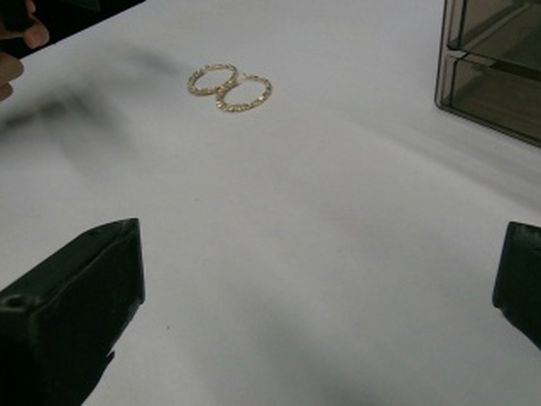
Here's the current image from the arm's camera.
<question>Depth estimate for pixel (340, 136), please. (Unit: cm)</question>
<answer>22.3</answer>
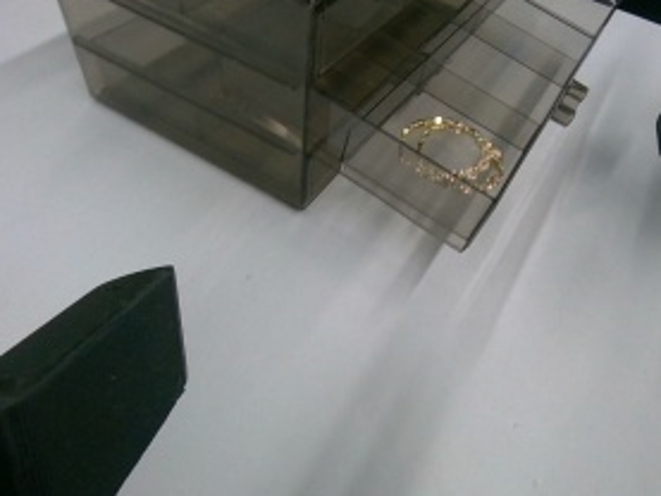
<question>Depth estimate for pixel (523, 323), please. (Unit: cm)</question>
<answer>22.7</answer>
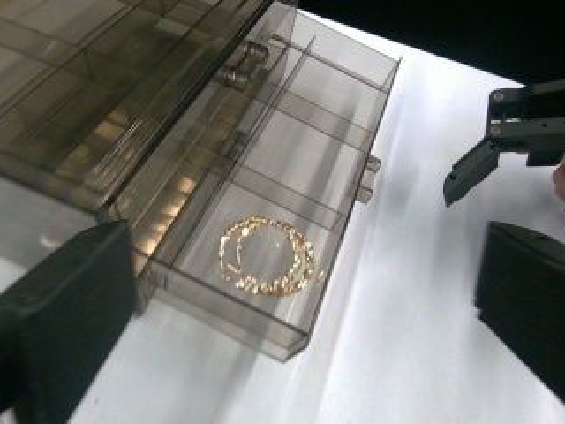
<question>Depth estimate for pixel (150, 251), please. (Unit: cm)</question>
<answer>17.6</answer>
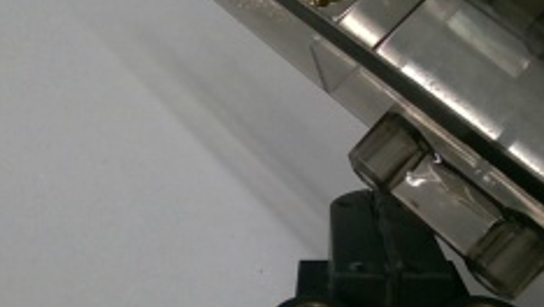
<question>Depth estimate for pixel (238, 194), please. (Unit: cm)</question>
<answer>14.5</answer>
